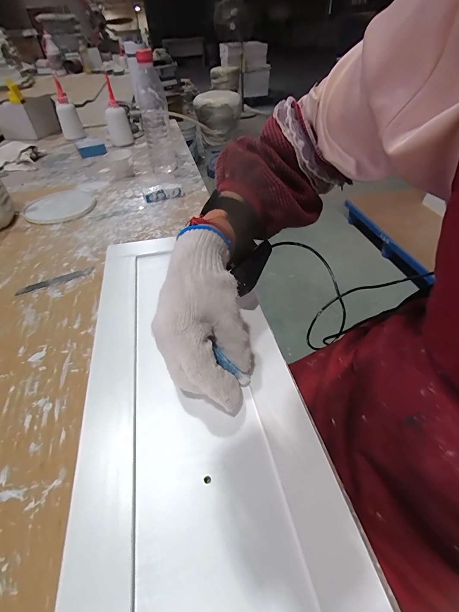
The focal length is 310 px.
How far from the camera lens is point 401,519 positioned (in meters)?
0.253

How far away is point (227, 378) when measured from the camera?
0.775 ft

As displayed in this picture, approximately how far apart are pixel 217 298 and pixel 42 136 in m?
1.122

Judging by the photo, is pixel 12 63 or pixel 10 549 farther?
pixel 12 63

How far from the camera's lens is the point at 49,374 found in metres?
0.303

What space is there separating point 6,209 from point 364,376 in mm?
605

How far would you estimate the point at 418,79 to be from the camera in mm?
192

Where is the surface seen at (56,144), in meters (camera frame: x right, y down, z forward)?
(-0.522, -0.488, 0.935)

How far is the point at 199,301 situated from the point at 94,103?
68.06 inches

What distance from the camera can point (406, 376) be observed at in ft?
0.876

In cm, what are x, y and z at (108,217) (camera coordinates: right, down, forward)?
(-21.5, -15.7, 54.9)

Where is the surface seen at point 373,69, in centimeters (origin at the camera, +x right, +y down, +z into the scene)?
(9.8, -16.1, 21.1)

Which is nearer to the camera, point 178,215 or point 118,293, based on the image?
point 118,293

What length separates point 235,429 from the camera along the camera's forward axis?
0.246 m

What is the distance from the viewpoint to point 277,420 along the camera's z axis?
0.251 m

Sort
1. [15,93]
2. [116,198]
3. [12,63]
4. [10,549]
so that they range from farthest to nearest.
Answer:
[12,63], [15,93], [116,198], [10,549]

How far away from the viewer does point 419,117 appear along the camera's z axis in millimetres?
206

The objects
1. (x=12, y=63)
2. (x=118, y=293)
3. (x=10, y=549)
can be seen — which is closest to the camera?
(x=10, y=549)

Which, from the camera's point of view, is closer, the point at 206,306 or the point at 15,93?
the point at 206,306

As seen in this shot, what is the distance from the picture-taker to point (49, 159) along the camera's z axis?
83.3 cm

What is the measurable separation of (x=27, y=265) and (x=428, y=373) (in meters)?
0.503

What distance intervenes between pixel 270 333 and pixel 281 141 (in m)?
0.184

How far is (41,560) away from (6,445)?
0.316 ft
